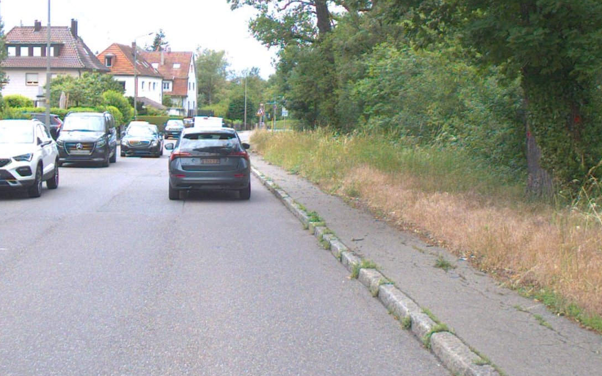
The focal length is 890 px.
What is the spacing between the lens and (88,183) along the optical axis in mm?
24792

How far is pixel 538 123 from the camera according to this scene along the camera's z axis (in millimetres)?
14915

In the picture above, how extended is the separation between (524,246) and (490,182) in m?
8.80

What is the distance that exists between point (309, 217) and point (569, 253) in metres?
6.33

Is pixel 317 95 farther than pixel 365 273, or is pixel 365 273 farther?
pixel 317 95

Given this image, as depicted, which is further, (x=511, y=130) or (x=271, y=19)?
(x=271, y=19)

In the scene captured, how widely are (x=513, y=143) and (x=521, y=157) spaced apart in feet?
11.3

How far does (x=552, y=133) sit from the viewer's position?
583 inches

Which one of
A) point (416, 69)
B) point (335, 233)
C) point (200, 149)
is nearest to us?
point (335, 233)

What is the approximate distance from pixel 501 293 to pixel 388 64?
89.5 feet

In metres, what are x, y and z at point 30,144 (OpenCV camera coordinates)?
(-6.29, -0.94, 20.34)

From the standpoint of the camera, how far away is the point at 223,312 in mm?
7727

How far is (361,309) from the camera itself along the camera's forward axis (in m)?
8.10

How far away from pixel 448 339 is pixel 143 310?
8.95 feet

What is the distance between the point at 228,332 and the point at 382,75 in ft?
95.0

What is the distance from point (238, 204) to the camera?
18322mm

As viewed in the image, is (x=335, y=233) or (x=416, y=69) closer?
(x=335, y=233)

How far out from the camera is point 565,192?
1482 centimetres

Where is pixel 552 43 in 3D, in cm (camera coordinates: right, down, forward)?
(373, -206, 1347)

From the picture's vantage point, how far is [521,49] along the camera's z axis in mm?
13142

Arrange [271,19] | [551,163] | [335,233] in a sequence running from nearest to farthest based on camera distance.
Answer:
[335,233], [551,163], [271,19]

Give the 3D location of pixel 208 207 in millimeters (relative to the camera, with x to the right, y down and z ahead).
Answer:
(-1846, 371, 17678)

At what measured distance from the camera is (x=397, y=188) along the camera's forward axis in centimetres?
1819
